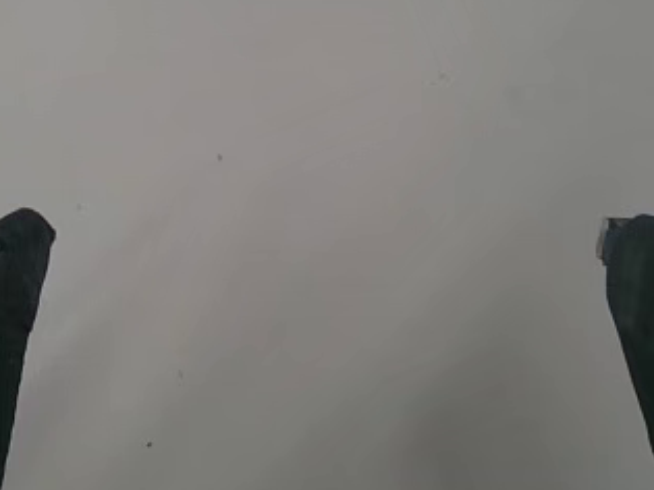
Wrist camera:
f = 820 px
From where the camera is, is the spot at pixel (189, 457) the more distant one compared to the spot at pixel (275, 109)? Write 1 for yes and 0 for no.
0
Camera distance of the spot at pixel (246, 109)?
18.8 centimetres
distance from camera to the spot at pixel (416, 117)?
18.5 centimetres
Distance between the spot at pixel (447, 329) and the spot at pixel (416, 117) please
5.3 centimetres
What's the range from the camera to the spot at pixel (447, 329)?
15.7 centimetres
